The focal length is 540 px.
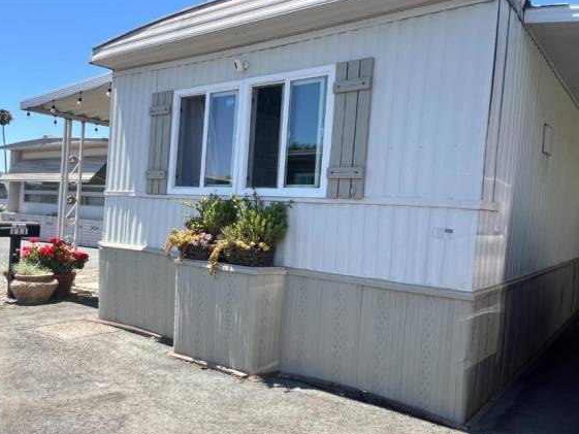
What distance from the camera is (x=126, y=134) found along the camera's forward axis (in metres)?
7.05

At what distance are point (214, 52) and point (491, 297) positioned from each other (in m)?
3.87

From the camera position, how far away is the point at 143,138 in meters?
6.79

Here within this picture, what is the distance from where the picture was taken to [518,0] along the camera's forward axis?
169 inches

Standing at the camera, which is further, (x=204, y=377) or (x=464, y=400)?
(x=204, y=377)

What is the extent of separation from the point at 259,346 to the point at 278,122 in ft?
7.25

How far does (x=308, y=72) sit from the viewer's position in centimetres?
516

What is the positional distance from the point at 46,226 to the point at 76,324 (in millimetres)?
16528

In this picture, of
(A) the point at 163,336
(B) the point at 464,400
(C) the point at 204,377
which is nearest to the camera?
(B) the point at 464,400

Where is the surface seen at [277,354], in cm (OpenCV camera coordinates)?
(-12, 132, 522)

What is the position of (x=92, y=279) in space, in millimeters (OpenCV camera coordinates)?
(-3872, 1238, 10748)

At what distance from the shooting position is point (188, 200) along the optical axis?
613 cm

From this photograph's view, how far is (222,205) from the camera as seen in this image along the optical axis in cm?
555

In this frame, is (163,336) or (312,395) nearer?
(312,395)

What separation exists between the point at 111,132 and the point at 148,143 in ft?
2.93

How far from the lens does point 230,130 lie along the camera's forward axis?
232 inches

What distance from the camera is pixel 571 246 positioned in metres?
8.04

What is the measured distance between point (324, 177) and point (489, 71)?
169 cm

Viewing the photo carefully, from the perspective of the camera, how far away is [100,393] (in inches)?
178

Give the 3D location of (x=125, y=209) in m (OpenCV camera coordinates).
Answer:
(-2.09, -0.09, 6.96)

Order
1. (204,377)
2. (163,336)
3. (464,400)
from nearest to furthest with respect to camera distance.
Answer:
1. (464,400)
2. (204,377)
3. (163,336)

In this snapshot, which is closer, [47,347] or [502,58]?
[502,58]

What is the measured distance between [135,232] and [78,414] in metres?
3.04
